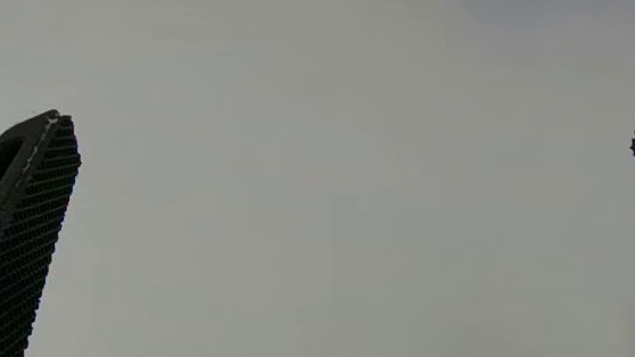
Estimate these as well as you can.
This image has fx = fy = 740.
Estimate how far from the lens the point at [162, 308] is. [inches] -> 10.8 inches.
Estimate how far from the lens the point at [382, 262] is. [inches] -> 11.6 inches.
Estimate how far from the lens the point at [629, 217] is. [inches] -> 12.6 inches.
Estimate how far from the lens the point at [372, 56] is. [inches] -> 16.4 inches.
